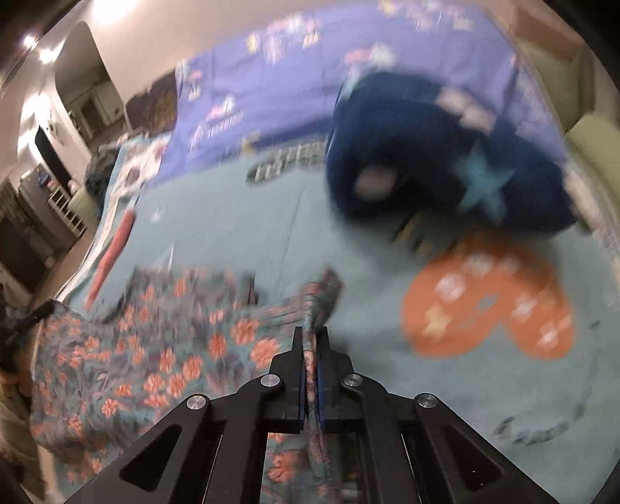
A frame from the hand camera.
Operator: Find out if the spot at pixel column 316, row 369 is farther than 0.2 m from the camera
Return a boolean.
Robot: False
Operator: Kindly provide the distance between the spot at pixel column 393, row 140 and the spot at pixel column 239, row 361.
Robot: 0.171 m
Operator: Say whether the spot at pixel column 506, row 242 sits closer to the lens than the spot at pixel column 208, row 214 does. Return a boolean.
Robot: True
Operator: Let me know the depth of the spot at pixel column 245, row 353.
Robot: 0.141 m
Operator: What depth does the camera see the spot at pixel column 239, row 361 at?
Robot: 0.139 m
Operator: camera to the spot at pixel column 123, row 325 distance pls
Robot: 0.193 m
